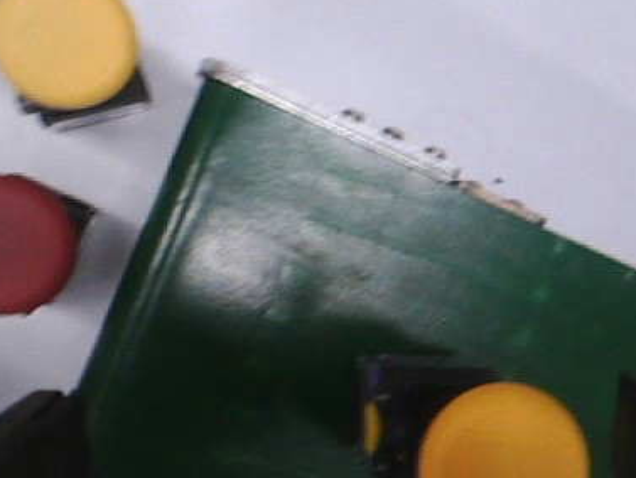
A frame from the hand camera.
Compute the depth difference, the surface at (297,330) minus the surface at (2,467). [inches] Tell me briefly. Close to 6.1 inches.
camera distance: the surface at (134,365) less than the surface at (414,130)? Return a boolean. true
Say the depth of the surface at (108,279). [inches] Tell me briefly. Estimated at 11.8 inches.
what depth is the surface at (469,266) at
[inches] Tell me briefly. Roughly 9.9 inches.
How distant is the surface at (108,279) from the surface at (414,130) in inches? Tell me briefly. Close to 5.0 inches.
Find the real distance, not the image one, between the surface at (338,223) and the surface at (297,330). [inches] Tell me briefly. About 1.3 inches, straight-line.
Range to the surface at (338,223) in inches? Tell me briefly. I'd estimate 9.6 inches.
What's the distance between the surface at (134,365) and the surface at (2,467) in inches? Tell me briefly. Just about 5.9 inches.
